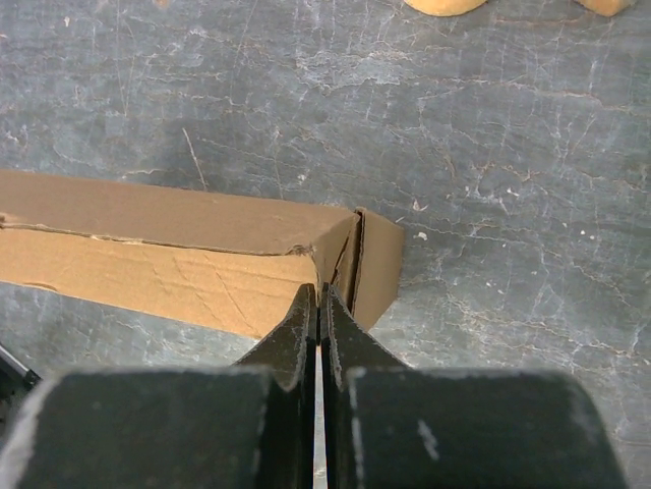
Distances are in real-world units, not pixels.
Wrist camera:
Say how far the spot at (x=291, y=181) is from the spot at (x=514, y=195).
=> 0.187 m or so.
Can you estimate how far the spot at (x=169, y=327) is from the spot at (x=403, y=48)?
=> ~0.342 m
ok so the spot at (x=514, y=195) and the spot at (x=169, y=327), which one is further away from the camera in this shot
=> The spot at (x=169, y=327) is further.
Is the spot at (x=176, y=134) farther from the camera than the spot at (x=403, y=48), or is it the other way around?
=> The spot at (x=176, y=134), it's more distant.
